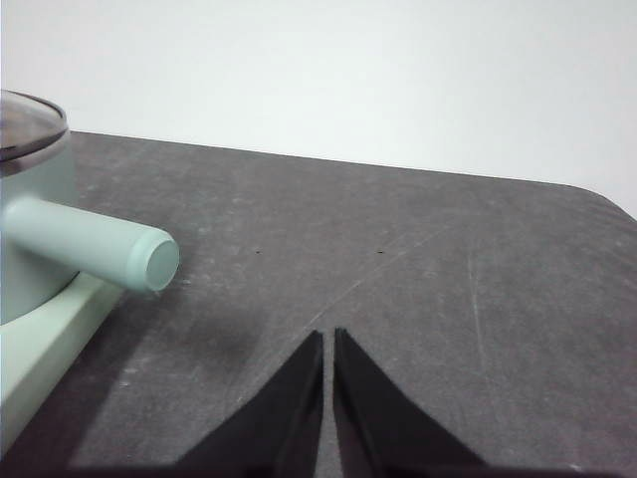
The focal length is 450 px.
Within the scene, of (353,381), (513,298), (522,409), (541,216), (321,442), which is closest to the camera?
(353,381)

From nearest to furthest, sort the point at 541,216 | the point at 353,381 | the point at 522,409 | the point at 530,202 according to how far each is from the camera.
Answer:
the point at 353,381 → the point at 522,409 → the point at 541,216 → the point at 530,202

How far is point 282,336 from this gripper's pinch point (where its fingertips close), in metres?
0.221

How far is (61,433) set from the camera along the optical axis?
0.808 ft

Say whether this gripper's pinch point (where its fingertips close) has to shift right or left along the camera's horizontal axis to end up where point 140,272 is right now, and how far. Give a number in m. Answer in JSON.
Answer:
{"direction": "left", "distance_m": 0.083}

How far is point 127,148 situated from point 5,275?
472mm

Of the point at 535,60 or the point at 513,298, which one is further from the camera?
the point at 535,60

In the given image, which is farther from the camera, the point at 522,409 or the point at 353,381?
the point at 522,409

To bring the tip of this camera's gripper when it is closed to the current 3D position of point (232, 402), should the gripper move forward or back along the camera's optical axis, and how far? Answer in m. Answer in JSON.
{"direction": "forward", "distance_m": 0.155}

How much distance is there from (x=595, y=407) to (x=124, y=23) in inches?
28.09

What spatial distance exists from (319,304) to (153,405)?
15.3 centimetres

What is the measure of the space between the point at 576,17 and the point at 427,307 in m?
0.485

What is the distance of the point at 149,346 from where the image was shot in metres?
0.313

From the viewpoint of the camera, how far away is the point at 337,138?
707 mm

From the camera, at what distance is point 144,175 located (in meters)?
0.578

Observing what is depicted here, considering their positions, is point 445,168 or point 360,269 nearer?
point 360,269

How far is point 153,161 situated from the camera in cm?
62.4

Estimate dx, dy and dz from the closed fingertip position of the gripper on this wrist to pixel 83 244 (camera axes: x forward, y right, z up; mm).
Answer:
(82, -112, 26)

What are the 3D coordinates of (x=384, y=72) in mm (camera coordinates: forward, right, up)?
(654, 85, 241)

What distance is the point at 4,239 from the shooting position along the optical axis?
0.220 meters

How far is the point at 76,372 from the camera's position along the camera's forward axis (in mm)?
284

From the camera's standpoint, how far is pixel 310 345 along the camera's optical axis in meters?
0.110

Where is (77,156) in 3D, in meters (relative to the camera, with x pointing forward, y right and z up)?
(0.611, -0.337, 0.109)

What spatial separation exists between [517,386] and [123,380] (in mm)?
265

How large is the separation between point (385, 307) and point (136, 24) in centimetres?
54.7

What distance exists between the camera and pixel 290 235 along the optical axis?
48.1 cm

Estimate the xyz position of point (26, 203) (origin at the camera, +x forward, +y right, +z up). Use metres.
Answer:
(0.222, -0.148, 0.017)
